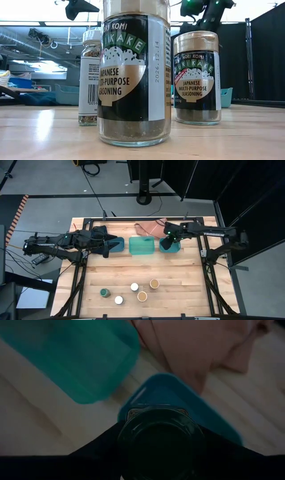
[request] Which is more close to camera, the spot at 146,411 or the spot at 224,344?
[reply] The spot at 146,411.
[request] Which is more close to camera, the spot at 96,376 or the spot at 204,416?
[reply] The spot at 204,416.
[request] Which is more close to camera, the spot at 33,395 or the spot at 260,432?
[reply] The spot at 260,432.
